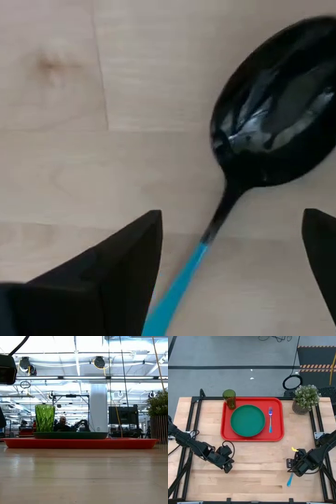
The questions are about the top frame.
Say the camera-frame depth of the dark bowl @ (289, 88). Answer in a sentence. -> Its depth is about 0.099 metres.
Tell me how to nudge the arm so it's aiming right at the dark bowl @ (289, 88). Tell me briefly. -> Approximately 0.018 metres to the right and 0.046 metres up.
